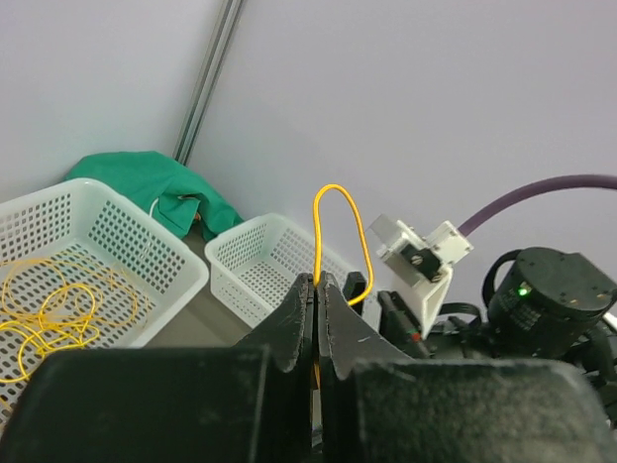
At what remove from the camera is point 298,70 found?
76.2 centimetres

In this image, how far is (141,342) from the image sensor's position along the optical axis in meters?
0.485

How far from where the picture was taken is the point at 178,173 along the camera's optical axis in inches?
29.94

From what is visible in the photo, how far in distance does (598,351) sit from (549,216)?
43.7 centimetres

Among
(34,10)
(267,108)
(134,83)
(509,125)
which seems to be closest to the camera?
(34,10)

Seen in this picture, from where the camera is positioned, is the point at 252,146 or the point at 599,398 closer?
the point at 599,398

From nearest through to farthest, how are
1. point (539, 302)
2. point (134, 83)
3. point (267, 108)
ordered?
point (539, 302) → point (134, 83) → point (267, 108)

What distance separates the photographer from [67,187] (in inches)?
23.41

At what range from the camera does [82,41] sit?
1.923 ft

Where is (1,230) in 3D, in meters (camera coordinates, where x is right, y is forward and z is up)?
(-0.414, 0.522, 0.001)

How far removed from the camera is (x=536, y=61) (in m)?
0.591

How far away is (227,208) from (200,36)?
0.351 metres

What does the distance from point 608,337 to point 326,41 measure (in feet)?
2.115

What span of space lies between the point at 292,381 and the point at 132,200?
71.9 cm

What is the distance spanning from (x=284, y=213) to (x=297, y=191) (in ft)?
0.208

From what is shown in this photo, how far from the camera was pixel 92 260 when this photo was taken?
0.646m

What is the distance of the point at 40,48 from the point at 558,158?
799 mm

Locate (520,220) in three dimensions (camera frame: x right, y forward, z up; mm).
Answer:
(374, 672, 19)

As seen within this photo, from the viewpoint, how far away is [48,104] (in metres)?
0.603

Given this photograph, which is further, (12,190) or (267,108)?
(267,108)

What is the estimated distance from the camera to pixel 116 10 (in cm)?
59.9

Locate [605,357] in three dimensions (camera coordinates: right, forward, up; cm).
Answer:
(21.7, 27.7, -9.2)

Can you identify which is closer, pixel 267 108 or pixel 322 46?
pixel 322 46
